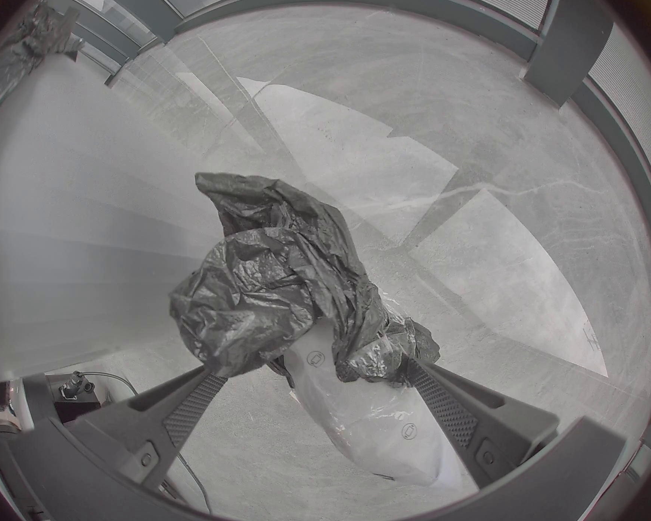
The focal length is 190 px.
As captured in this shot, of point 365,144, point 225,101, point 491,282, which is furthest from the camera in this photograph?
point 225,101

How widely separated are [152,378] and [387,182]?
39.3cm

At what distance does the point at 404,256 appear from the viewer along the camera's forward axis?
0.142 m

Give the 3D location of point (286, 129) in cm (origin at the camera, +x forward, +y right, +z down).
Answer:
(18.0, -4.0, -13.9)

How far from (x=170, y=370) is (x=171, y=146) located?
0.336 meters

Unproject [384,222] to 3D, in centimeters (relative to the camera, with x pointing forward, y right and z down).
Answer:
(14.8, 4.6, -3.0)

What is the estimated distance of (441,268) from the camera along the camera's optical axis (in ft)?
0.443

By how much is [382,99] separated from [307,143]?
0.302 ft

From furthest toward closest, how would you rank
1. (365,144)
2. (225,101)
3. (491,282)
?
(225,101), (365,144), (491,282)

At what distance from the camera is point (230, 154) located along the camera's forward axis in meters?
0.193

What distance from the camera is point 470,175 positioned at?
0.447 feet

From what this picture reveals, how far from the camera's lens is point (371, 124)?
0.525ft

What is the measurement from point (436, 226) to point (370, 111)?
0.422ft

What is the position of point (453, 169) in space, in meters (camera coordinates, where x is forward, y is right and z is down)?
(0.140, 0.110, -0.078)

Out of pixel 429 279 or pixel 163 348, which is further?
pixel 163 348

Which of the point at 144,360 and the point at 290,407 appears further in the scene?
the point at 144,360

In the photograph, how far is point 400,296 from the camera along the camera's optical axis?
14.0cm

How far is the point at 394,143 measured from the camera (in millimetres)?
153

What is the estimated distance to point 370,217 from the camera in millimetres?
151

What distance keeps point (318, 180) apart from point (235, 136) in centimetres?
13.1

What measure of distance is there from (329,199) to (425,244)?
0.086 meters

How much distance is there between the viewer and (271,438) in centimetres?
14.7

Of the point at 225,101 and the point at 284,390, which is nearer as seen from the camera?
the point at 284,390
